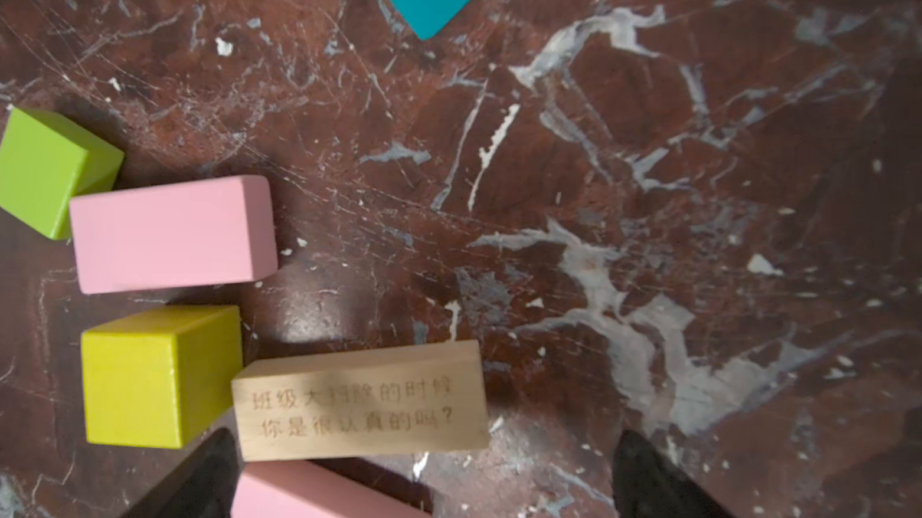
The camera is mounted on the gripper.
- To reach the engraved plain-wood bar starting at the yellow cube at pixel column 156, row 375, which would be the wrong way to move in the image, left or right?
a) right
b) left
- b
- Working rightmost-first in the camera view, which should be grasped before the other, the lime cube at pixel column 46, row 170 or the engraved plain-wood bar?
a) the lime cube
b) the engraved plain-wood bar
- b
